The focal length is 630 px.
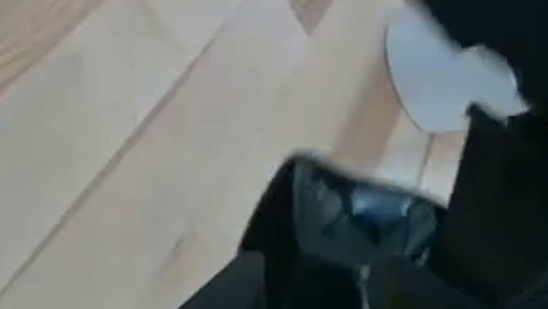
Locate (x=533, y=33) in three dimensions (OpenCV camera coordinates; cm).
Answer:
(4.8, -2.2, 11.6)

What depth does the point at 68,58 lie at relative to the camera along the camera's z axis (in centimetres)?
22.9

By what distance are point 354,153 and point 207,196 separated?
4.97 inches

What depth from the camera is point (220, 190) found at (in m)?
0.276

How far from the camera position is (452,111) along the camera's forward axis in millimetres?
424

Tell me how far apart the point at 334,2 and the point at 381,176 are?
0.110 m

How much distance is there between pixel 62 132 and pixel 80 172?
0.051ft

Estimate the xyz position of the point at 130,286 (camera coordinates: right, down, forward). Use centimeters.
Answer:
(-5.3, 4.9, 22.9)

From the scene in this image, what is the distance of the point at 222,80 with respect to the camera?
293 millimetres

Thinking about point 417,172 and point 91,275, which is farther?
point 417,172

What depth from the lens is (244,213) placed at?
0.931 feet

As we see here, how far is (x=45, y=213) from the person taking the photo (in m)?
0.209

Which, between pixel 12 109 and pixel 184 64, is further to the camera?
pixel 184 64

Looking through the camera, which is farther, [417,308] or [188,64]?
[188,64]

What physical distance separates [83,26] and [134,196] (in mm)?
67

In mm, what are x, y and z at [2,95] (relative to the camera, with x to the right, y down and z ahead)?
(-90, -19, 206)

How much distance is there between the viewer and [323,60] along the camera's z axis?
0.365 meters

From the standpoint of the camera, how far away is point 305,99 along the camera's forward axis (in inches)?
13.48

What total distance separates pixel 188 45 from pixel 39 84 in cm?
8.0

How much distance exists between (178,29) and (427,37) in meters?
0.199

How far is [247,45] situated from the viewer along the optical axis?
31.3cm

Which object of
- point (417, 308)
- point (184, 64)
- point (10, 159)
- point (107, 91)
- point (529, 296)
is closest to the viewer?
point (417, 308)

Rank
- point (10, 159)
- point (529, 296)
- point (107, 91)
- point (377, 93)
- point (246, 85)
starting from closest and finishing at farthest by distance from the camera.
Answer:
point (529, 296) → point (10, 159) → point (107, 91) → point (246, 85) → point (377, 93)
